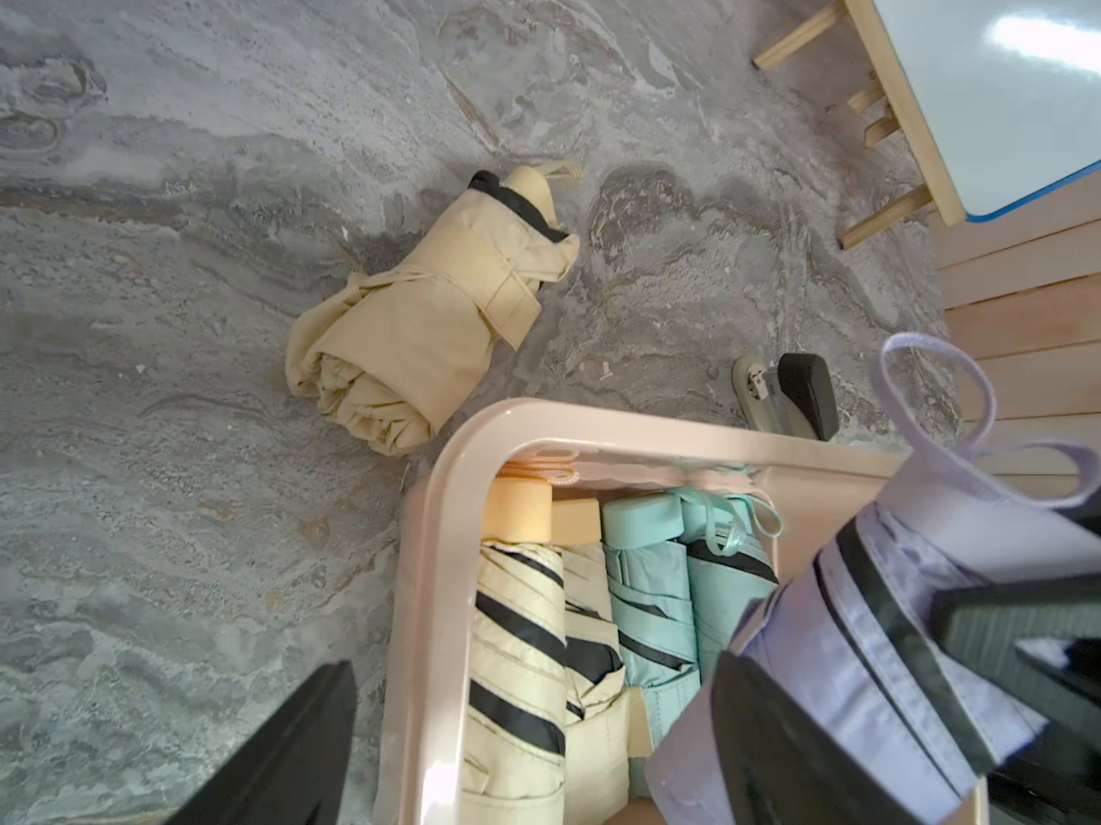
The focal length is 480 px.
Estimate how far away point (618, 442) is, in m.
0.149
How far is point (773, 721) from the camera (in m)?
0.073
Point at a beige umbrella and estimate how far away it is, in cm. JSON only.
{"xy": [391, 349], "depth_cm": 20.7}
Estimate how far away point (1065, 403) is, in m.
0.532
